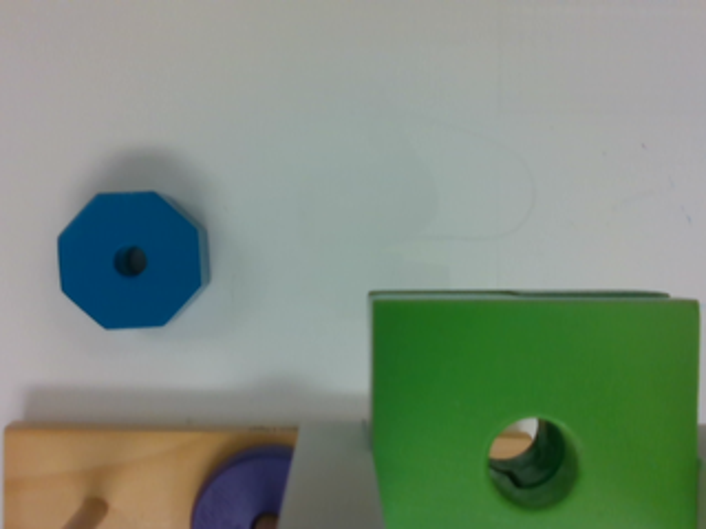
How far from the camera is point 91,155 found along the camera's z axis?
370mm

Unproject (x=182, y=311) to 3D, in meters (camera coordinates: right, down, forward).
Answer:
(-0.094, 0.026, 0.368)

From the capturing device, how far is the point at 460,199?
379 millimetres

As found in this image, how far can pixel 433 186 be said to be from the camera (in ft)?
1.24

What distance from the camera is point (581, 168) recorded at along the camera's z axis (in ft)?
1.25

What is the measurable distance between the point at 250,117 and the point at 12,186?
0.438 ft

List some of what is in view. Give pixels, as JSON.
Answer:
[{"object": "green block", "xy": [530, 406]}]

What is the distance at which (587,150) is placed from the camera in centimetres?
38.1

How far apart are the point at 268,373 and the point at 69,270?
0.385 feet

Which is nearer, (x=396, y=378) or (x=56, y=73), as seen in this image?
(x=396, y=378)

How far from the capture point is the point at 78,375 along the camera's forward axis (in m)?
0.38

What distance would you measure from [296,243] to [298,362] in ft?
0.22

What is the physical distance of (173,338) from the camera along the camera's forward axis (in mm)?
376

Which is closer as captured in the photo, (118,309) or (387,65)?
(118,309)

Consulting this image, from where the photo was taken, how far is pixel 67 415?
1.234ft

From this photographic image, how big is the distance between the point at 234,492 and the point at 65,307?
0.453 feet

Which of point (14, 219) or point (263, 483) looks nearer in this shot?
point (263, 483)

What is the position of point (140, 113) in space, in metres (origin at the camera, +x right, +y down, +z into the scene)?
(-0.117, -0.082, 0.370)
